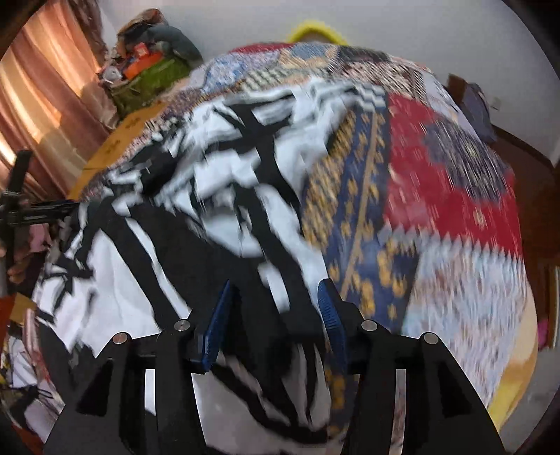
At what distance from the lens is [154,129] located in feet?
1.591

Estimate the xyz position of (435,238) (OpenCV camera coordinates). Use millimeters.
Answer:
(122, 5, 129)

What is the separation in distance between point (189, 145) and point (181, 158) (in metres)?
0.021

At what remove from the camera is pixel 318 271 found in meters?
0.156

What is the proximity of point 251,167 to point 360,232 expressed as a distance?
11.2cm

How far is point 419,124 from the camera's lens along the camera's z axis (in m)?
0.175

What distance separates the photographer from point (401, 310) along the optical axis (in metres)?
0.126

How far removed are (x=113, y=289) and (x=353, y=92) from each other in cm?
36.1

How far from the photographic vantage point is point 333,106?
0.626 feet

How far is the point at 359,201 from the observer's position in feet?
0.543

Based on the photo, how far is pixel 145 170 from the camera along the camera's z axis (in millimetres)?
252

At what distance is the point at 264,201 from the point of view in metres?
0.177

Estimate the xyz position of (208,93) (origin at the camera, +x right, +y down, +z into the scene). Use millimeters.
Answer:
(-185, -399, 511)

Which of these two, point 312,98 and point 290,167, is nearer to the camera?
point 290,167

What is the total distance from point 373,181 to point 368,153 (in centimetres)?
3.5

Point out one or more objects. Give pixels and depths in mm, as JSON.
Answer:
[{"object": "bedcover", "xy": [455, 195], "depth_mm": 129}]

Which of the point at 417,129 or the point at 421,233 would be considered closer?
the point at 421,233

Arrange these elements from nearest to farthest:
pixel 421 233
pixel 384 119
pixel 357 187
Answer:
pixel 421 233 → pixel 357 187 → pixel 384 119
